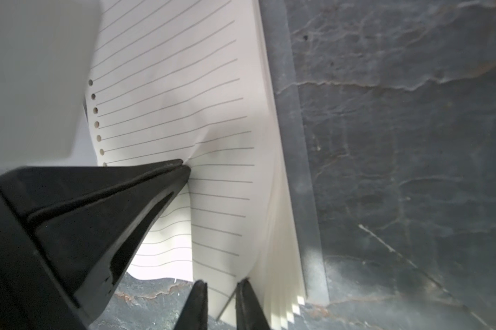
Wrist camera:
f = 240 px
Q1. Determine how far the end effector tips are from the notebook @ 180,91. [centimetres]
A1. 9.5 centimetres

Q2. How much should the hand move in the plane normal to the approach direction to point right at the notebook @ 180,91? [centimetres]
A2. 2.4 centimetres to the left, 5.9 centimetres up

